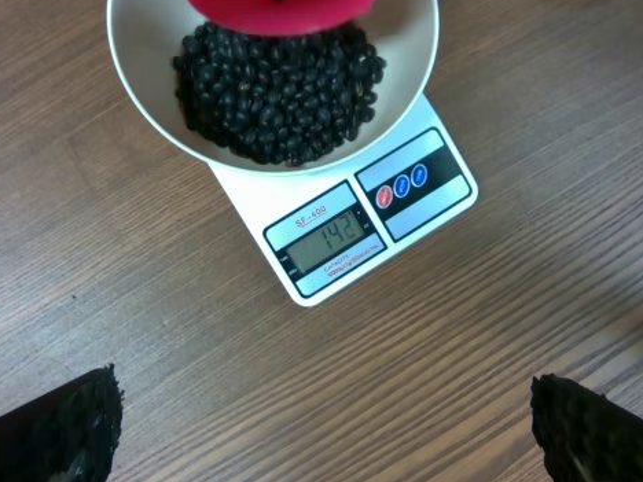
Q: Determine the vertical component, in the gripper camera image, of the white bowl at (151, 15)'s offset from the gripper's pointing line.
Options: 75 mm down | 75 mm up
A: 75 mm up
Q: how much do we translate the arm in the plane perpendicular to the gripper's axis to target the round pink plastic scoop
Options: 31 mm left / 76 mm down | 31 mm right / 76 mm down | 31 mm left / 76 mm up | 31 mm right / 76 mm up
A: 31 mm left / 76 mm up
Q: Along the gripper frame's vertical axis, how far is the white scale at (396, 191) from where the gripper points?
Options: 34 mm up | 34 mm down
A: 34 mm down
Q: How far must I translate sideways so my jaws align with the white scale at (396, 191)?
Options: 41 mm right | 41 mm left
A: 41 mm right
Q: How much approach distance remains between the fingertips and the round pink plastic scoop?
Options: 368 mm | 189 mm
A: 189 mm
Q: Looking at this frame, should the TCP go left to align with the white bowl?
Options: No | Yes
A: Yes
